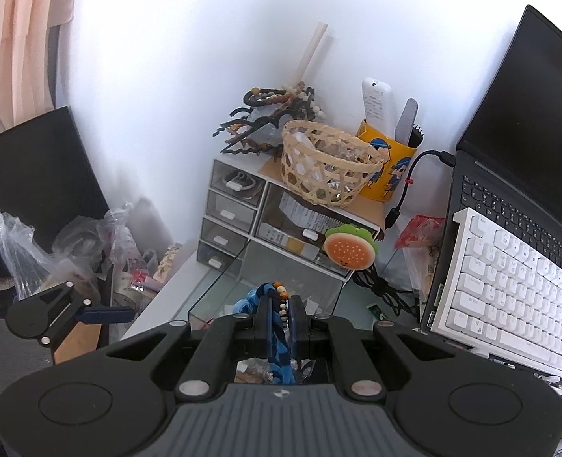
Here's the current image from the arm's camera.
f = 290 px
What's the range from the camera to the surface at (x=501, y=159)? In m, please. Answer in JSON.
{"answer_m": 0.309}
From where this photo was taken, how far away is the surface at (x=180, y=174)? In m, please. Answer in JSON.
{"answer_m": 0.581}
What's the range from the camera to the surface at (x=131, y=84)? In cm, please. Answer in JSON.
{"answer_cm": 49.9}
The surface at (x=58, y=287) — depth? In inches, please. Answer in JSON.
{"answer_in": 8.1}
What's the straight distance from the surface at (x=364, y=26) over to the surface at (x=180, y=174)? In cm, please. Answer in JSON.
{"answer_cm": 44.8}
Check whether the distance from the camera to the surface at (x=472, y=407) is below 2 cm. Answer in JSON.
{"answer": false}
